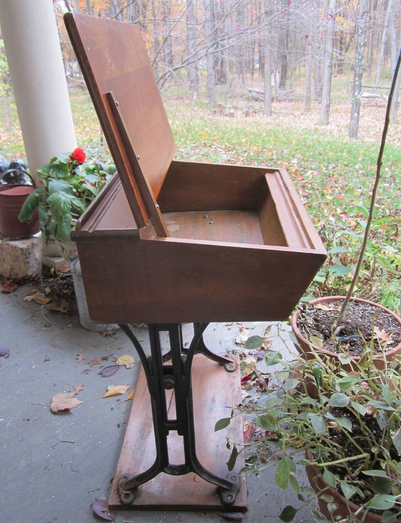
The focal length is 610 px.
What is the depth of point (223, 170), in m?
1.584
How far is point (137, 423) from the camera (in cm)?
174.2
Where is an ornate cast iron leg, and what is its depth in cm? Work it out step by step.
Pixel: (182, 408)
Endpoints: (163, 324), (179, 473)
Apparent span = sqrt((179 - 163)^2 + (473 - 324)^2) = 150 px
True span: about 35.5 cm
Depth = focal length * true span / apparent span = 610 * 35.5 / 150 = 144.4 cm
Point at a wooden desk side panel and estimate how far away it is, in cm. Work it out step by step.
Pixel: (193, 279)
Endpoints: (84, 279), (308, 281)
Apparent span = sqrt((308 - 84)^2 + (281 - 279)^2) = 224 px
True span: about 43.5 cm
Depth = focal length * true span / apparent span = 610 * 43.5 / 224 = 118.5 cm
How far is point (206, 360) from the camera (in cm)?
201.0
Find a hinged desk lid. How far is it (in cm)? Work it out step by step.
Pixel: (126, 108)
Endpoints: (98, 18), (165, 235)
Apparent span = sqrt((165 - 98)^2 + (235 - 18)^2) = 227 px
True span: about 43.8 cm
Depth = focal length * true span / apparent span = 610 * 43.8 / 227 = 117.7 cm
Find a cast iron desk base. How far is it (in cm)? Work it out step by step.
Pixel: (179, 428)
Endpoints: (174, 508), (179, 325)
Apparent span = sqrt((179 - 174)^2 + (508 - 325)^2) = 183 px
True span: about 46.8 cm
Depth = focal length * true span / apparent span = 610 * 46.8 / 183 = 156.0 cm
